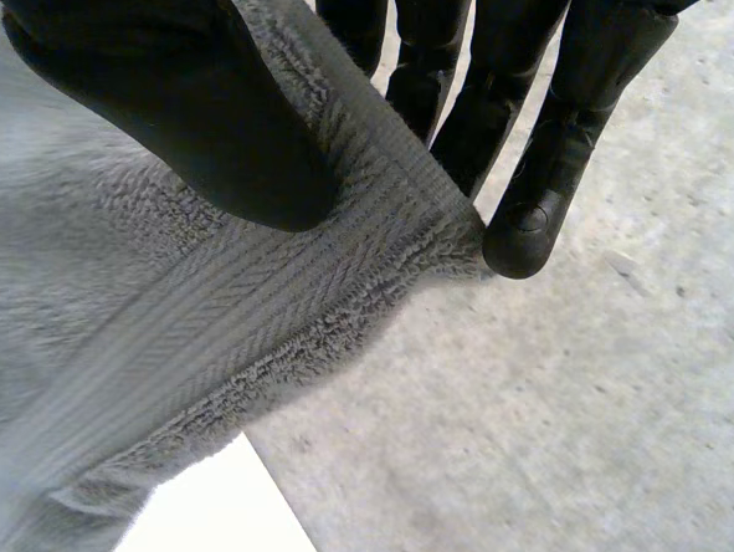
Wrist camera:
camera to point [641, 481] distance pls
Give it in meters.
0.582 meters
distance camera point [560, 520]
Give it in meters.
0.606 meters
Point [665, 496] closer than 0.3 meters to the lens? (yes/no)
No
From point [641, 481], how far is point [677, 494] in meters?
0.037 meters
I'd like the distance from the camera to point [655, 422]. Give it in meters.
0.585 meters
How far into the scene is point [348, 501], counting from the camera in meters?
0.697 meters
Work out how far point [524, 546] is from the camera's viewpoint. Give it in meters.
0.615 meters
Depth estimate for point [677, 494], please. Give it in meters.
0.569 meters
